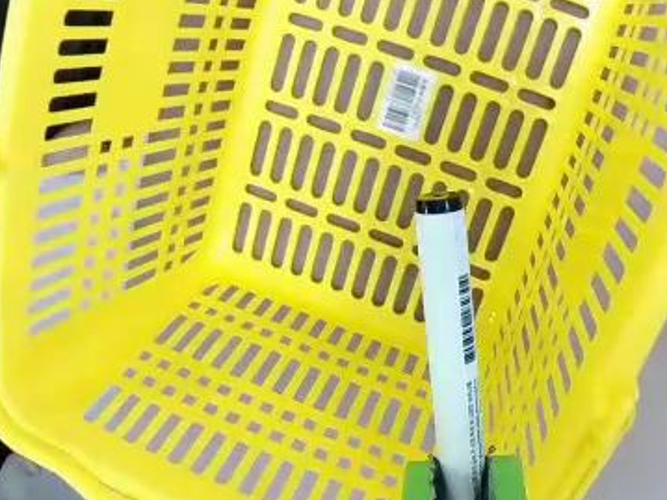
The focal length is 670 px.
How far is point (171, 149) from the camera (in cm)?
33.7
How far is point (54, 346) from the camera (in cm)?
29.5
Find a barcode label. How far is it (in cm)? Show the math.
Position in the image: (411, 86)
Endpoints: (397, 134), (416, 69)
Apparent span = sqrt((416 - 397)^2 + (134 - 69)^2) = 68 px
True span ≈ 3.8 cm
Distance = focal length * true span / apparent span = 670 * 3.8 / 68 = 37.4 cm
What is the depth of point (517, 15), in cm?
33.9
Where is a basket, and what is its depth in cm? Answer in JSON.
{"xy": [270, 39], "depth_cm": 36.4}
